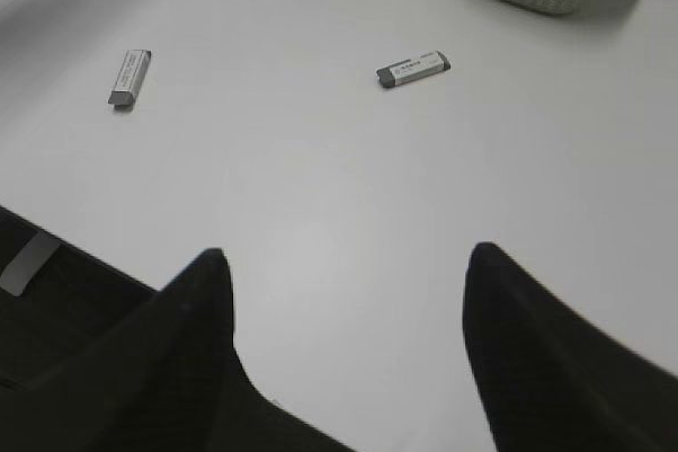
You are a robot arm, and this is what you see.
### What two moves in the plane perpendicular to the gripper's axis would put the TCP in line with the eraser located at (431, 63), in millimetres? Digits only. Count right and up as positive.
(71, -32)

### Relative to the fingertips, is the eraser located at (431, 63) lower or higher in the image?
higher

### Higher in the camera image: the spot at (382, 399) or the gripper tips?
the gripper tips

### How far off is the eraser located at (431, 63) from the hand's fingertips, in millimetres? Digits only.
357

